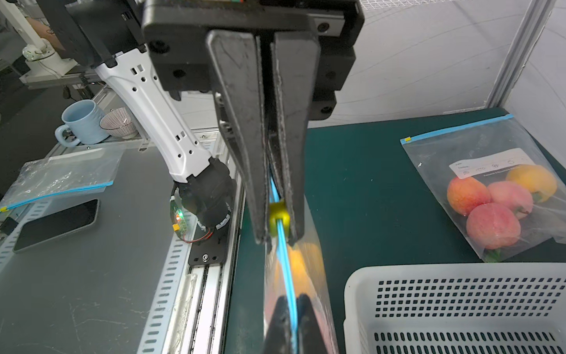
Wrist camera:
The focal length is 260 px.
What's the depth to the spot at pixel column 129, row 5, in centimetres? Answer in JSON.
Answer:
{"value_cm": 32.5}
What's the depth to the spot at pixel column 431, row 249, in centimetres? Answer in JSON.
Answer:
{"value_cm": 48.9}
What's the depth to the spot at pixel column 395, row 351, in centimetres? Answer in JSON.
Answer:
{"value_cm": 38.8}
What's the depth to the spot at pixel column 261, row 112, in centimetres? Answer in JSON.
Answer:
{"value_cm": 11.6}
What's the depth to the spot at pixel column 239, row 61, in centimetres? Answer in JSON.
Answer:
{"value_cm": 11.2}
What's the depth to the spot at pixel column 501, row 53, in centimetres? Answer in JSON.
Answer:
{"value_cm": 63.0}
